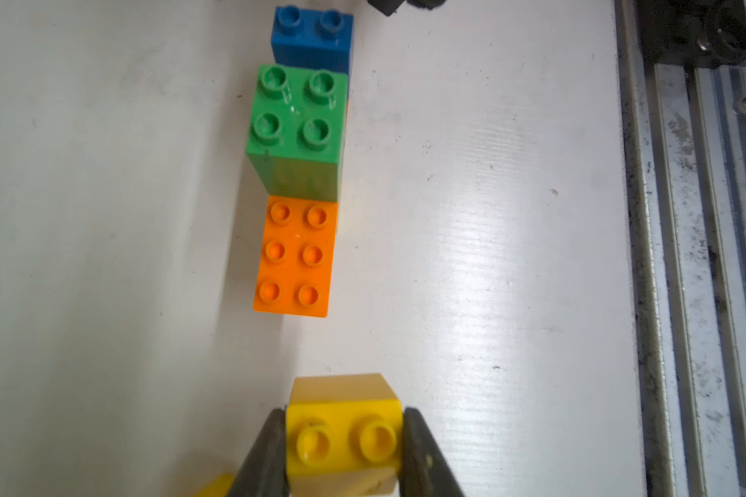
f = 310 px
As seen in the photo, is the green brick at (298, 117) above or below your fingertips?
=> above
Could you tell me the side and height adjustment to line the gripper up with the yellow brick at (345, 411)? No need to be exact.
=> left: 0cm, up: 1cm
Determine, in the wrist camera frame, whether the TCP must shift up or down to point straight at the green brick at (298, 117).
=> up
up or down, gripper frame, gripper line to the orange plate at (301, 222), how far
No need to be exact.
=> up: 4cm
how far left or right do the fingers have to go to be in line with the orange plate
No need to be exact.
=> left: 2cm
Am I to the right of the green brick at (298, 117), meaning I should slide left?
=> yes
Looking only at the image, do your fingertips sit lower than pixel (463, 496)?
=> no
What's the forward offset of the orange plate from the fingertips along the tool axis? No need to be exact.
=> approximately 6cm
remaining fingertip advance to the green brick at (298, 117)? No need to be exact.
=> approximately 5cm
